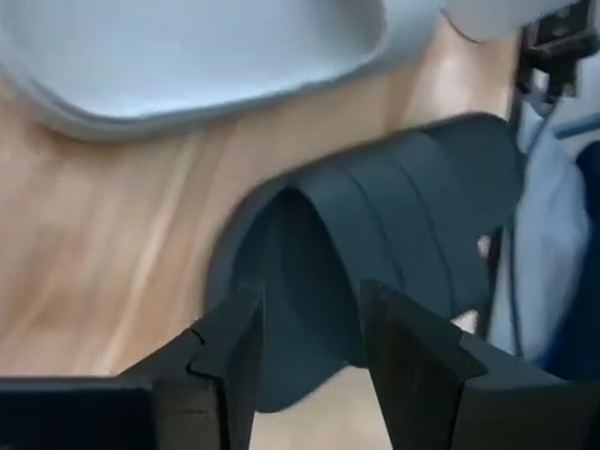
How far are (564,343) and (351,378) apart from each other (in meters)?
0.573

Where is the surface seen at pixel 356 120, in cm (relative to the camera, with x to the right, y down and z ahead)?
(3.4, -6.2, 24.4)

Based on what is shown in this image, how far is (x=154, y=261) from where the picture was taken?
0.173 metres

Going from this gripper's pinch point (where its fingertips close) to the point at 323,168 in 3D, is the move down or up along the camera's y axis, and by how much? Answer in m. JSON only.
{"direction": "up", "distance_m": 0.045}

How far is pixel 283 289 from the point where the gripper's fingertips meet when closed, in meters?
0.078

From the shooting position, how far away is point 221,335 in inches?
2.82

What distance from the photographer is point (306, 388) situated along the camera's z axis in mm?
189

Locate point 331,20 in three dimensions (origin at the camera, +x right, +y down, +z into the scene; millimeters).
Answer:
(15, -100, 200)

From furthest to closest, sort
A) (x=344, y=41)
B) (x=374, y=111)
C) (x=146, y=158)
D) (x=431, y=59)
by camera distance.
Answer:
(x=431, y=59) → (x=374, y=111) → (x=344, y=41) → (x=146, y=158)

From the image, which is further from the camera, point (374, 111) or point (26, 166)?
point (374, 111)

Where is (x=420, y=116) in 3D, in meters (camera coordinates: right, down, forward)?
(0.081, -0.073, 0.278)

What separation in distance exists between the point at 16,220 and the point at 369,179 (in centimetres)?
14.0

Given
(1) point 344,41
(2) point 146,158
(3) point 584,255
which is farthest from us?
(3) point 584,255

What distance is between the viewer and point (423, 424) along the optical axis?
2.73 inches

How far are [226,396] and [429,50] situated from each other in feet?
0.942

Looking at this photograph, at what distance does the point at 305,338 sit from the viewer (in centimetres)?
18.9

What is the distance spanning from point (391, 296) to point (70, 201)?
0.429 ft

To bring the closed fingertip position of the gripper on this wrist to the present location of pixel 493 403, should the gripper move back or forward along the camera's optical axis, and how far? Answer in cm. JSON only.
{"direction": "back", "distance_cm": 5.9}

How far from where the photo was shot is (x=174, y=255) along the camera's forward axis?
7.01 inches

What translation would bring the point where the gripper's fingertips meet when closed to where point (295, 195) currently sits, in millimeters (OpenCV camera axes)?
(-8, -33, 70)

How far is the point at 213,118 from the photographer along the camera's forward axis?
0.175m

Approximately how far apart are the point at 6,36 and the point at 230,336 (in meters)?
0.152

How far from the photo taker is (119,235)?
165 millimetres

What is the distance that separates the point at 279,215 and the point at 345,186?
0.033 metres

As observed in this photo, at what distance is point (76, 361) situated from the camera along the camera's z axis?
0.154 meters

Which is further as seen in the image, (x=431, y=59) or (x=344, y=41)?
(x=431, y=59)

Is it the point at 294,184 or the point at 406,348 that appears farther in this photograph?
the point at 294,184
